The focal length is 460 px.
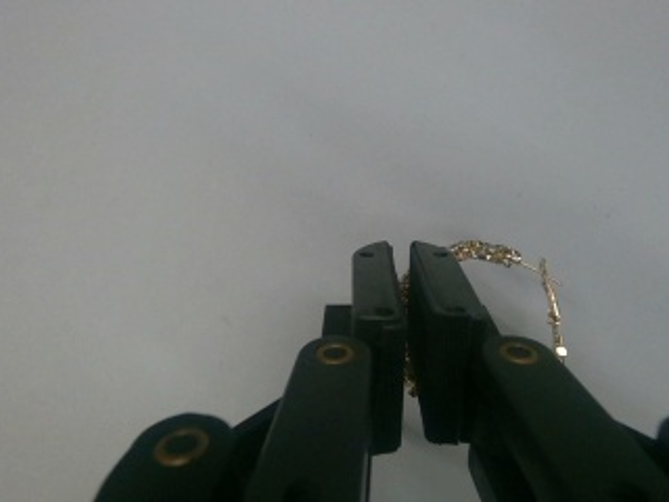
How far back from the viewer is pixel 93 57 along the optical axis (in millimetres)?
166

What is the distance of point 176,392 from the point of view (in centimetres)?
12.7

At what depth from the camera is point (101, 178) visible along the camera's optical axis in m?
0.150

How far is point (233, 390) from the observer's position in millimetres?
127

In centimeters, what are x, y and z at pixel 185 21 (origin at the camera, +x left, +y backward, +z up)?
(5.5, -17.0, 8.5)

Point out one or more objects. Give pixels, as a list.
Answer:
- thin gold hoop (509, 254)

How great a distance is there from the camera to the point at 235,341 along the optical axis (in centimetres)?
13.1

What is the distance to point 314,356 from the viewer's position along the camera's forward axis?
0.234 feet

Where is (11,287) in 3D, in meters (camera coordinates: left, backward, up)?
(0.097, -0.139, -0.011)

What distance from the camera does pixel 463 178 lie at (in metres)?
0.145

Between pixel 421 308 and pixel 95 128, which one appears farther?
pixel 95 128

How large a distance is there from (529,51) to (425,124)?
50mm

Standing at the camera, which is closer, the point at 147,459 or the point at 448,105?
the point at 147,459

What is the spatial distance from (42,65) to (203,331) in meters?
0.116

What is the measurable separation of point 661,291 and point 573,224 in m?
0.031

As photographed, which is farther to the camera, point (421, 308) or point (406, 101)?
point (406, 101)

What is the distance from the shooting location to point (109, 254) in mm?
141

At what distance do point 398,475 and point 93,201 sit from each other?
12.3cm
